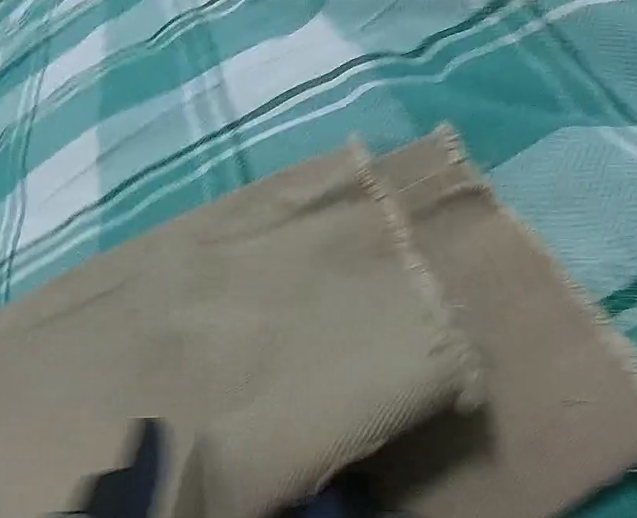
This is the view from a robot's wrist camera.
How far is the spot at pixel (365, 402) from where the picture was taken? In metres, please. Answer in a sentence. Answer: It's about 0.108m away.
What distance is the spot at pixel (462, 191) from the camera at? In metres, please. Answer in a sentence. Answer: It's about 0.154m away.
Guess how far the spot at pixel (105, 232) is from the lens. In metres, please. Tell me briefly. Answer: Around 0.230m.
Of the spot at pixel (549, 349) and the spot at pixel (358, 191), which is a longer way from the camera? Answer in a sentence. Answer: That would be the spot at pixel (358, 191).
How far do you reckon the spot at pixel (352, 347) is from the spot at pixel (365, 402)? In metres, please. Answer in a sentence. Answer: They're about 0.020m apart.
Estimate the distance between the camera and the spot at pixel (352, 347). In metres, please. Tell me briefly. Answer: Looks like 0.125m.
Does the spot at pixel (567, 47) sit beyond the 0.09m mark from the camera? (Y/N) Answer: Y
